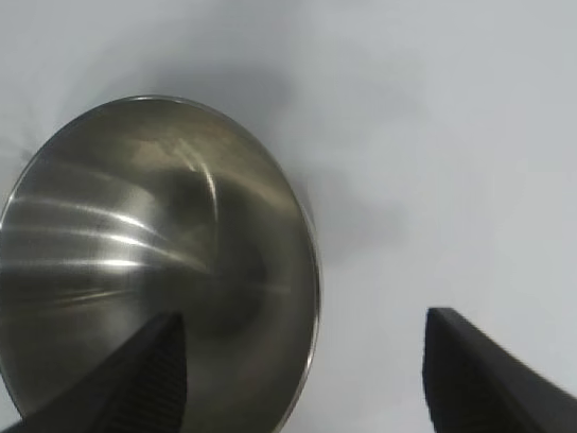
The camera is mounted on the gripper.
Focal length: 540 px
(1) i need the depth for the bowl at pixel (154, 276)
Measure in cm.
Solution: Around 35.7 cm
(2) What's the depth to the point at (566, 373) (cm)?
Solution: Around 29.4 cm
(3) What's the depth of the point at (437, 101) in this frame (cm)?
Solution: Around 33.4 cm
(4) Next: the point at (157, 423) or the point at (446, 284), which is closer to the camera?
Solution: The point at (157, 423)
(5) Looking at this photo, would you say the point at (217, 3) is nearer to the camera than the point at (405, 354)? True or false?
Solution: False
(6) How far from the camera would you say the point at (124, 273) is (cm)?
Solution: Around 35.4 cm
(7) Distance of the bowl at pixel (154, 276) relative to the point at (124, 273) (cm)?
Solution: Around 1.9 cm
